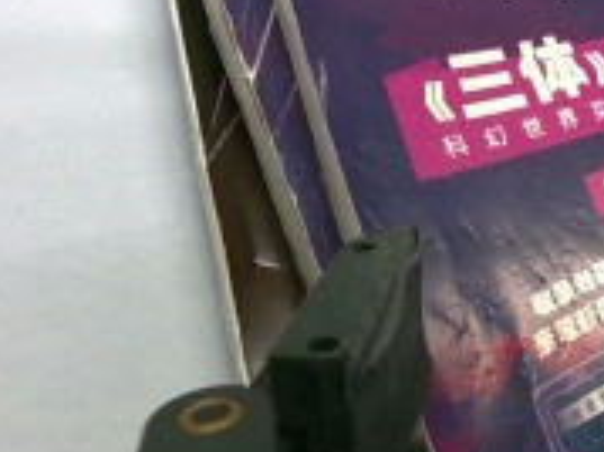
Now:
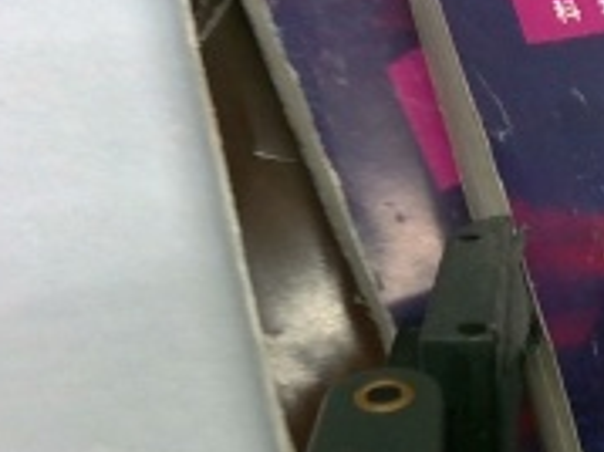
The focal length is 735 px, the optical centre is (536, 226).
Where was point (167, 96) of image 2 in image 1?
[173, 205]
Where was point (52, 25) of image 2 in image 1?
[70, 138]
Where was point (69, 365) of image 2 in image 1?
out of view
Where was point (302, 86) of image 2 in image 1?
[300, 203]
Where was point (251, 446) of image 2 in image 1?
out of view
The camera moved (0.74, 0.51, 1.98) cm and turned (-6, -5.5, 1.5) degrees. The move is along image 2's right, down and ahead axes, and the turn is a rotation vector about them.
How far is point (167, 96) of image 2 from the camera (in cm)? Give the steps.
In image 1: (173, 205)
Lens distortion: small
Without the rotation = (173, 205) rotated by (6, 5.5, -1.5) degrees = (253, 138)
Disparity in x = 253 − 167 = 86 px
Pixels from centre = 253 − 536 = -283 px
Depth = (focal length × move right − pixels from centre × move ahead) ÷ disparity = (735 × 0.74 − (-283) × 1.98) ÷ 86 = (543.9 − (-560.34)) ÷ 86 = 1104.24 ÷ 86 = 12.8 cm
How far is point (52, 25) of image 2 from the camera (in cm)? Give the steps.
In image 1: (70, 138)
Lens distortion: small
Without the rotation = (70, 138) rotated by (6, 5.5, -1.5) degrees = (154, 77)
Disparity in x = 154 − 52 = 102 px
Pixels from centre = 154 − 536 = -382 px
Depth = (focal length × move right − pixels from centre × move ahead) ÷ disparity = (735 × 0.74 − (-382) × 1.98) ÷ 102 = (543.9 − (-756.36)) ÷ 102 = 1300.26 ÷ 102 = 12.7 cm
